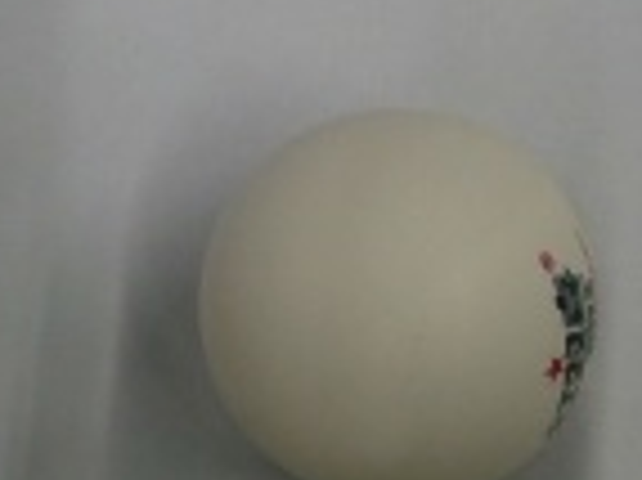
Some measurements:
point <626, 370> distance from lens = 12.7cm.
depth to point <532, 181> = 9.1cm.
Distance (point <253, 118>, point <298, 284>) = 4.2cm.
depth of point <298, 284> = 8.8cm.
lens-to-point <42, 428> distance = 12.0cm.
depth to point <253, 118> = 12.5cm.
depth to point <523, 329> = 8.7cm.
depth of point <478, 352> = 8.7cm.
